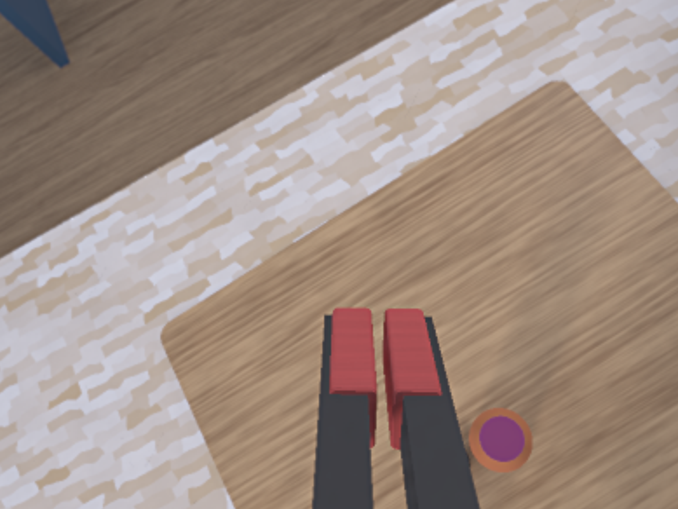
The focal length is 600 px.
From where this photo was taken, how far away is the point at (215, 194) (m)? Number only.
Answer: 0.653
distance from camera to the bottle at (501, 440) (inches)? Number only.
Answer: 16.3
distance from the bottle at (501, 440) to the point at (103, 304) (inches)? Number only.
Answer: 17.1
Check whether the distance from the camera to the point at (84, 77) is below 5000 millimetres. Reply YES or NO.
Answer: YES
